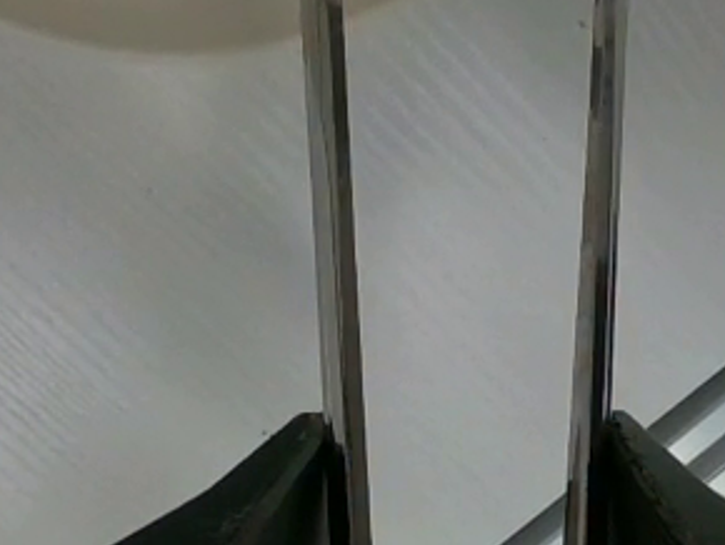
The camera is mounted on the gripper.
Distance, pixel (161, 256) to pixel (206, 28)?
[A] 418 mm [B] 222 mm [C] 118 mm [D] 63 mm
D

Next, the distance between pixel (666, 146) and pixel (78, 413).
[A] 173 mm [B] 278 mm
A

Measure the straight-line distance from pixel (488, 368) to pixel (463, 91).
[A] 147 mm [B] 281 mm [C] 40 mm [D] 77 mm
D

How far from the camera would you say pixel (206, 28) is?
[A] 124 mm [B] 38 mm [C] 224 mm [D] 69 mm
C

Are the camera and pixel (666, 146) less than 450 mm apart?
[A] No [B] Yes
B

Please report the distance between the lens and pixel (463, 91).
[A] 246 mm [B] 385 mm
A

Estimate the distance between the camera and pixel (78, 413).
[A] 271 mm [B] 459 mm [C] 779 mm
A

Estimate depth: pixel (488, 368).
[A] 539 mm [B] 1073 mm [C] 136 mm [D] 271 mm
D

